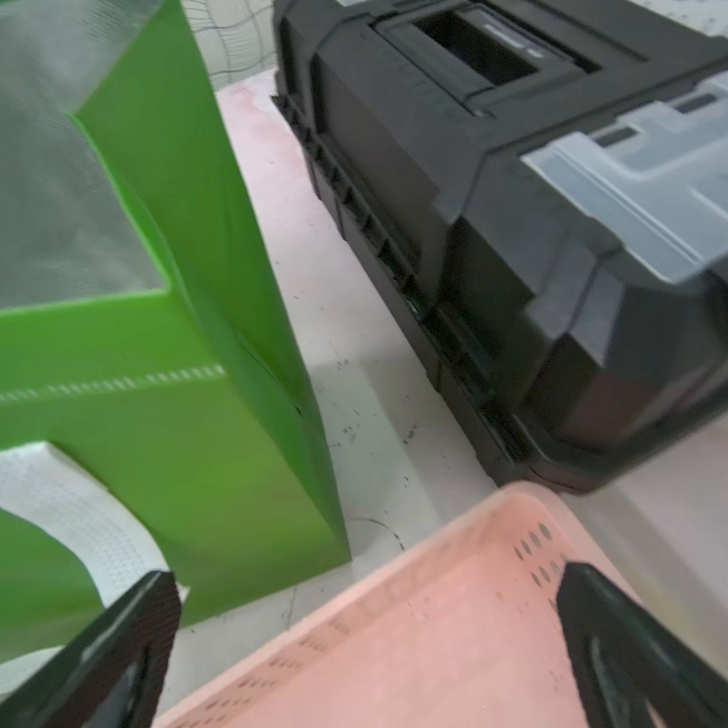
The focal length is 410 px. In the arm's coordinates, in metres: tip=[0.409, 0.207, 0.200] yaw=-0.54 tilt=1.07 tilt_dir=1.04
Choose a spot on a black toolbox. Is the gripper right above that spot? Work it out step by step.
Black toolbox: at (626, 218)
Spot straight below the gripper: (374, 631)
Gap right in the picture ≈ 0.096 m
Gap up in the picture ≈ 0.114 m
Picture right, in the arm's axes = (cos(yaw), sin(yaw)) = (cos(-0.54), sin(-0.54)) = (0.858, -0.514)
Picture up, in the arm's axes = (-sin(yaw), cos(yaw)) = (0.514, 0.858)
Move = gap right × picture right + gap up × picture up = 0.096 × (0.858, -0.514) + 0.114 × (0.514, 0.858) = (0.141, 0.048) m
Target = tip + move = (0.409, 0.207) + (0.141, 0.048) = (0.550, 0.255) m
Distance to move = √(0.141² + 0.048²) = 0.149 m
Lined up (within 0.02 m)? 0.149 ≥ 0.02, so no
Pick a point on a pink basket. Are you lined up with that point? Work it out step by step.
Pink basket: at (436, 645)
Spot straight below the gripper: (374, 631)
Gap right in the picture ≈ 0.036 m
Gap up in the picture ≈ -0.006 m
Picture right, in the arm's axes = (cos(yaw), sin(yaw)) = (cos(-0.54), sin(-0.54)) = (0.858, -0.514)
Picture up, in the arm's axes = (-sin(yaw), cos(yaw)) = (0.514, 0.858)
Move = gap right × picture right + gap up × picture up = 0.036 × (0.858, -0.514) + (-0.006) × (0.514, 0.858) = (0.028, -0.024) m
Target = tip + move = (0.409, 0.207) + (0.028, -0.024) = (0.437, 0.183) m
Distance to move = √(0.028² + (-0.024)²) = 0.037 m
Lined up (within 0.02 m)? 0.037 ≥ 0.02, so no
